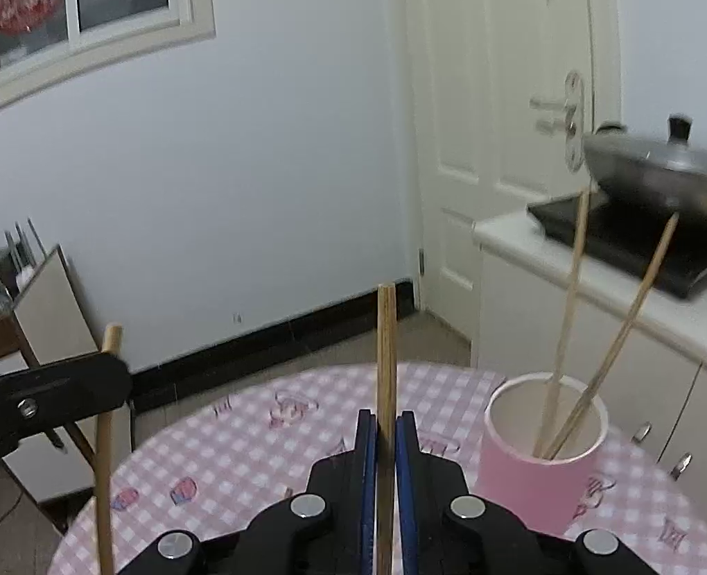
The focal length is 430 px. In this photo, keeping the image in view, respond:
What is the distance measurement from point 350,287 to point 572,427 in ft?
5.288

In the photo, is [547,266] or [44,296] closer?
[547,266]

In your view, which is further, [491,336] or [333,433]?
[491,336]

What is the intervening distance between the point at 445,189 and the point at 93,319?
1.413 meters

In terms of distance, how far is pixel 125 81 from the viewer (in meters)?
1.192

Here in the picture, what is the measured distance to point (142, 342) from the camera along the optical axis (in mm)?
1550

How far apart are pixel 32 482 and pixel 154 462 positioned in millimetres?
979

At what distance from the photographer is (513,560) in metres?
0.057

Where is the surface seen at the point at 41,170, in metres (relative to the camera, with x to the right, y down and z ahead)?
(-1.088, -0.425, 1.164)

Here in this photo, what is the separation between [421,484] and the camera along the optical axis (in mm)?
83

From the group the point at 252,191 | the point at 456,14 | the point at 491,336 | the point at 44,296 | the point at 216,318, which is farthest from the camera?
the point at 216,318

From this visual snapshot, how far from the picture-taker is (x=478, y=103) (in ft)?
3.928

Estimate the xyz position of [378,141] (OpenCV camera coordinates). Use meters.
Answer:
(0.094, -0.579, 1.636)

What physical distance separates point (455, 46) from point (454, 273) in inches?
33.18

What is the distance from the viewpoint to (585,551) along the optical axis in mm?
57

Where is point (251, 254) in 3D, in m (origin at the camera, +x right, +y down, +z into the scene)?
(-0.390, -0.130, 1.616)

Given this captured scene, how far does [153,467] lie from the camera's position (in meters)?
0.370

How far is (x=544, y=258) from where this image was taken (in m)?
0.523

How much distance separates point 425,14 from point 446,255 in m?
0.918

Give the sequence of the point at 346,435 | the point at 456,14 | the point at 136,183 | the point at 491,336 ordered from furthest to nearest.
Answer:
the point at 136,183 > the point at 456,14 > the point at 491,336 > the point at 346,435

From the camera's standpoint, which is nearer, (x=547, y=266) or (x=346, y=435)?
(x=346, y=435)

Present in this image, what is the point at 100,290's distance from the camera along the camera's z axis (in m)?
1.405

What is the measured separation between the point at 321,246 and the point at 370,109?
57.8cm
